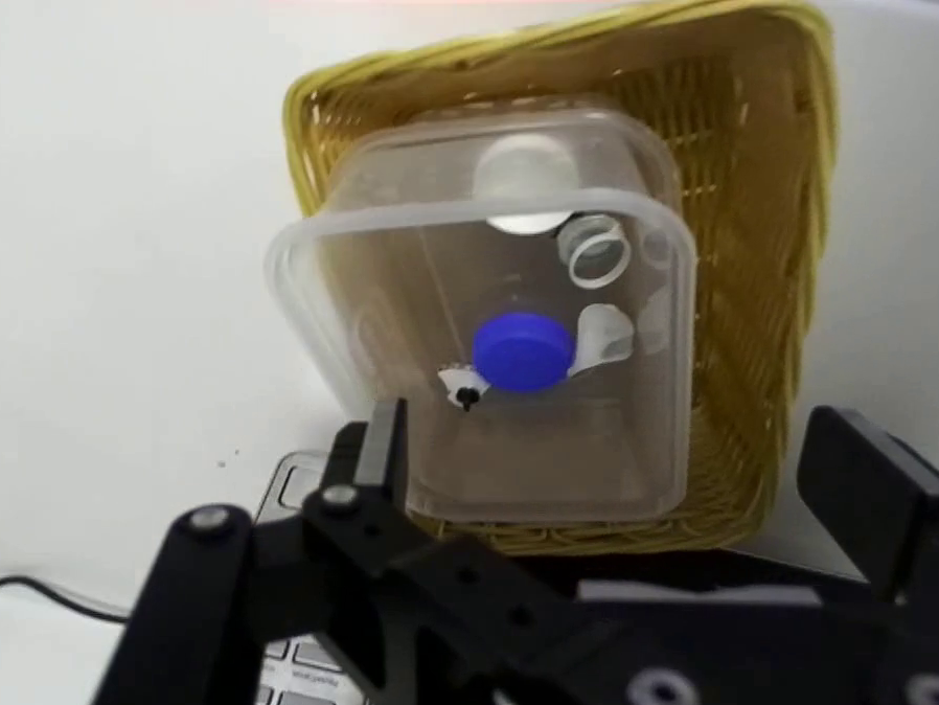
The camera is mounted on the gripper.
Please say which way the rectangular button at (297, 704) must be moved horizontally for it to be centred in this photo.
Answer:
Right
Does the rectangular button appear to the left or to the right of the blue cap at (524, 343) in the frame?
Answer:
Left
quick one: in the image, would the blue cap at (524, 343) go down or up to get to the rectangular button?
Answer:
Down
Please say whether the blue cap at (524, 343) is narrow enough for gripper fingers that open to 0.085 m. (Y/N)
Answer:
Y
